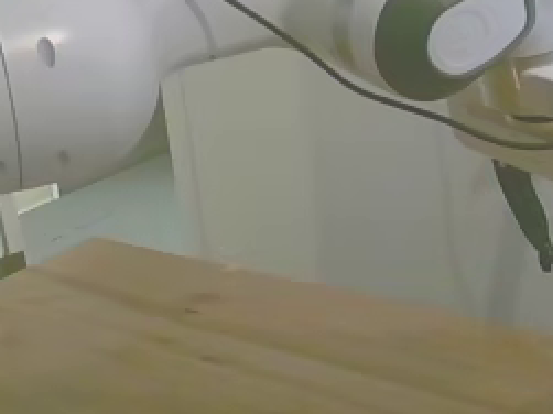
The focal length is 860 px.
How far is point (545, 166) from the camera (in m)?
0.634
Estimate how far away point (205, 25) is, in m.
0.558
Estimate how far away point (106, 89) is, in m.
0.415
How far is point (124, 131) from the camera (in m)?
0.433
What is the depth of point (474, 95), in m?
0.661
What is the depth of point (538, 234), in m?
0.715
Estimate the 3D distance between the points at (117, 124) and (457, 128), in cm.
37.4
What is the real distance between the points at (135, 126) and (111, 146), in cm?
1.6
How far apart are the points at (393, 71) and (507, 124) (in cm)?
18.3
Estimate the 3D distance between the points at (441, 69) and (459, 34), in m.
0.022
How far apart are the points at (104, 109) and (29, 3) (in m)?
0.061
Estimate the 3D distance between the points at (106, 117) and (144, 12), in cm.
6.6
